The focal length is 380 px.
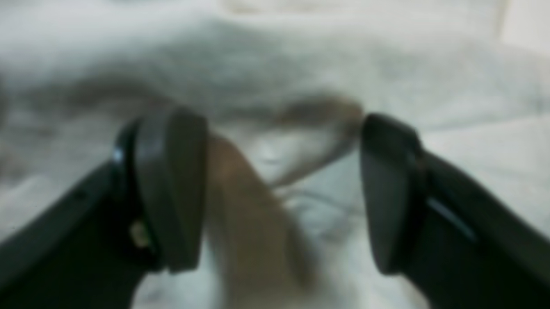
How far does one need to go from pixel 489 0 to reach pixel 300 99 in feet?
0.291

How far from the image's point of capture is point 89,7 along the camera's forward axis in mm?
137

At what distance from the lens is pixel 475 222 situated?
0.068m

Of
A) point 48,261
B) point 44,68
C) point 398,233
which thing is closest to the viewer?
point 48,261

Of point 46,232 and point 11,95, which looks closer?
point 46,232

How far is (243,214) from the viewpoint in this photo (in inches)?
4.85

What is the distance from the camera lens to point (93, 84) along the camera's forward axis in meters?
0.124

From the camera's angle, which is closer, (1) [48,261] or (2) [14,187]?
(1) [48,261]

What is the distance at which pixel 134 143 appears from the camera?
87 millimetres

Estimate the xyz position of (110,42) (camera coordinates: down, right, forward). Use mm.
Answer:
(-35, -52, 122)

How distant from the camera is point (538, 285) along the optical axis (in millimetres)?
54

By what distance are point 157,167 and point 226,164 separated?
42mm

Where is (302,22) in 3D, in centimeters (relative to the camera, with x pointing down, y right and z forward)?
(-4.2, 0.9, 12.4)

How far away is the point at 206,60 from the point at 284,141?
0.116 ft

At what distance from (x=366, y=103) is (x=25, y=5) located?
122mm

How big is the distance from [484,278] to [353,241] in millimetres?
62

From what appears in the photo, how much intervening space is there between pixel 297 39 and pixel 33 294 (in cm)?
9.6

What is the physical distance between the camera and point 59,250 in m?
0.066

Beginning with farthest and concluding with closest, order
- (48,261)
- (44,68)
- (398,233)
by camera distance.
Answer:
(44,68)
(398,233)
(48,261)

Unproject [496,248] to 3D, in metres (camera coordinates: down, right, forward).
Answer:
(0.016, 0.037, 0.062)

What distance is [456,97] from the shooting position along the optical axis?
140 mm

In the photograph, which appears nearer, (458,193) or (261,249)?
(458,193)

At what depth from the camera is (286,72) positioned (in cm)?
12.1
